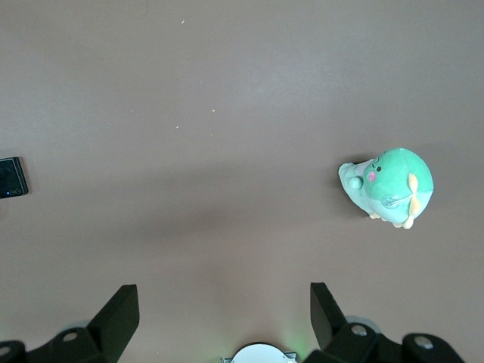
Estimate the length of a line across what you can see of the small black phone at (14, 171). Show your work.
Real size ≈ 8.5 cm
Edges: (14, 157), (14, 196)
Size in pixels = 196 - 157 = 39 px
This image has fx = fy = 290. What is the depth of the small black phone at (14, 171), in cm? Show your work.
Depth = focal length · real size / size in pixels = 290 · 8.5 / 39 = 63.2 cm
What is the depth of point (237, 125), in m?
0.606
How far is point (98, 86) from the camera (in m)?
0.594
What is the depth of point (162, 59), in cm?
58.1
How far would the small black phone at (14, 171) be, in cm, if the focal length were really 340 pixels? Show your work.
Depth = focal length · real size / size in pixels = 340 · 8.5 / 39 = 74.1 cm
